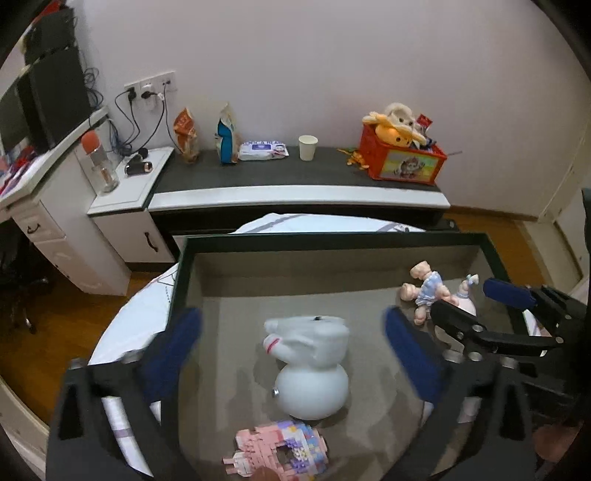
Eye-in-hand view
Q: Find the distance between pixel (400, 215) and the camera.
A: 811 mm from the camera.
Q: Compute the depth of pixel (360, 195) in camera coordinates.
A: The camera is 763 mm from pixel (360, 195).
Q: Is pixel (202, 226) more than 2000 mm from where the picture was taken?
A: no
Q: How far does the camera sit from pixel (434, 305)?
A: The camera is 132 mm from pixel (434, 305).
Q: Is it the case that pixel (481, 179) is closer to the camera than pixel (236, 187)?
A: no
Q: What's the depth of pixel (145, 261) in this frame?
A: About 908 mm from the camera.
